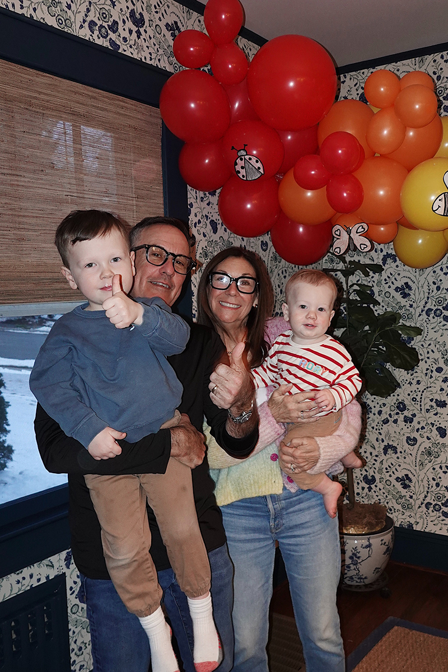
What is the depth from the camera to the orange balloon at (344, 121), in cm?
231.6
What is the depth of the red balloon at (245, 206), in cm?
240.6
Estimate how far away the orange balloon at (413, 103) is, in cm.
210.7
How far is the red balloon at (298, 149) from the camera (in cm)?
240.6
